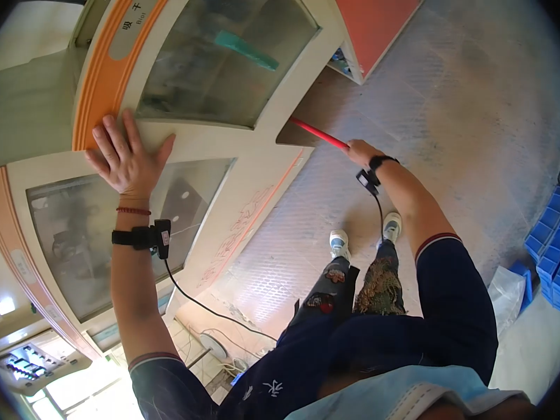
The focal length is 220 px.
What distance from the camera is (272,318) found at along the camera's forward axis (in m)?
1.678

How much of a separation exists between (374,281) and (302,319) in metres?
0.268

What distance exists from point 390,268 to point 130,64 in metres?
0.837

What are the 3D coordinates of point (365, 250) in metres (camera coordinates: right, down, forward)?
(0.502, 0.242, 1.181)

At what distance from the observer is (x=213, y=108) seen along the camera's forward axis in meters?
0.439

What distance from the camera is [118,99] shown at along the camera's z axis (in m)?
0.182

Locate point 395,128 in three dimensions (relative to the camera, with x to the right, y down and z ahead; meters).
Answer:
(0.610, -0.422, 0.951)

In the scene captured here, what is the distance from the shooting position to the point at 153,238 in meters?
0.314

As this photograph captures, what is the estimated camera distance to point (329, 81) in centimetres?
99.3

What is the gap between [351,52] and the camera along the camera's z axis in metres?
0.538

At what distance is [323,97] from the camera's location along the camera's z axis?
104.2cm

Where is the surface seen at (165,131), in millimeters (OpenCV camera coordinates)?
(-179, -121, 285)

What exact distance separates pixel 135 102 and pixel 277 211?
120.1 centimetres

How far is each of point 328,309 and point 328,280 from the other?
15.0 cm

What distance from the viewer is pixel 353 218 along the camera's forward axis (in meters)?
1.196

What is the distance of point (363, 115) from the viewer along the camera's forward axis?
39.87 inches

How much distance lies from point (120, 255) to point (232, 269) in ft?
4.863
